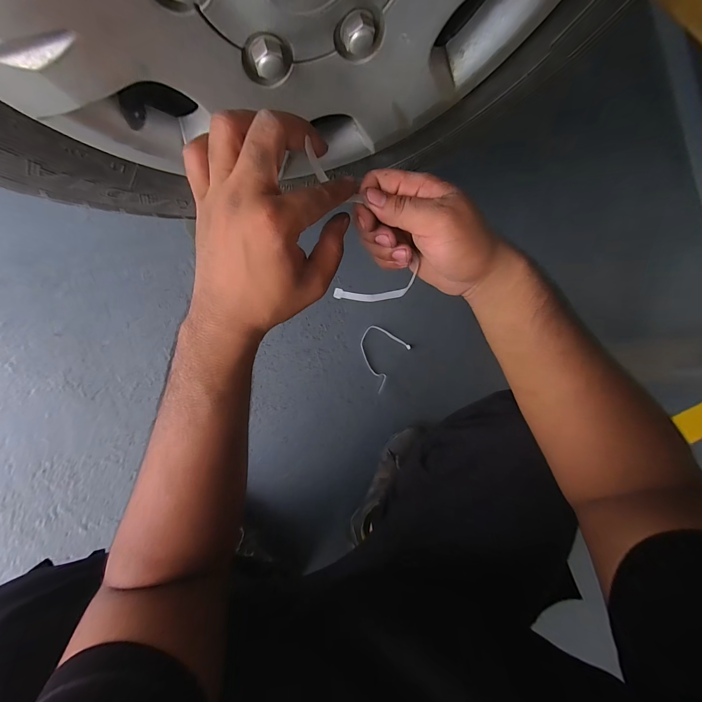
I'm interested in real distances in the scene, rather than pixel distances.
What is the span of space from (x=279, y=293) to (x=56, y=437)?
614 mm

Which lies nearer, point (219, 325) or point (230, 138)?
point (230, 138)

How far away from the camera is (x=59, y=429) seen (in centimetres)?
54.6

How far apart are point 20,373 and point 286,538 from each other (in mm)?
573

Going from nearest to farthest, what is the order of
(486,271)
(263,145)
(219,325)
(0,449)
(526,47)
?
(263,145) < (219,325) < (486,271) < (526,47) < (0,449)

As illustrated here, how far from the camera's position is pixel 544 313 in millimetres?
239

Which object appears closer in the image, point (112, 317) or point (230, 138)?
point (230, 138)

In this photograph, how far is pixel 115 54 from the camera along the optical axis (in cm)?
18.5

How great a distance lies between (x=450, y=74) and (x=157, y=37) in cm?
25.0

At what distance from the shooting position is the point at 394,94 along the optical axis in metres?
0.283

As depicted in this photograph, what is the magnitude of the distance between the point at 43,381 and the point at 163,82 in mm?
583

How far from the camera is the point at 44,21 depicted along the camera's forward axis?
0.159 metres

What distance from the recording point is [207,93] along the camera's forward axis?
23.1cm

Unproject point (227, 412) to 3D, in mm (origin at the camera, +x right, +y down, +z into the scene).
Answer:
(-94, 47, 235)

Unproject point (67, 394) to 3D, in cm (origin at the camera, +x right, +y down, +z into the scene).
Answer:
(-50.7, 7.8, 55.1)

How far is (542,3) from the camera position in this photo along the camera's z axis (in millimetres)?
242

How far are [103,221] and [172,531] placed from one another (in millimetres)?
613

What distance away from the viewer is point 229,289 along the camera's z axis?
0.201 metres

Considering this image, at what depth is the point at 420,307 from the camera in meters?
0.711

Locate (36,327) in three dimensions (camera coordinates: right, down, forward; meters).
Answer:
(-0.561, -0.041, 0.549)

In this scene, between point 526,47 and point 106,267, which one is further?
point 106,267

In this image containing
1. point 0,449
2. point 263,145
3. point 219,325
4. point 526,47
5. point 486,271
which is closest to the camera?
point 263,145

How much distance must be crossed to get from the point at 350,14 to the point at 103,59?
0.163m
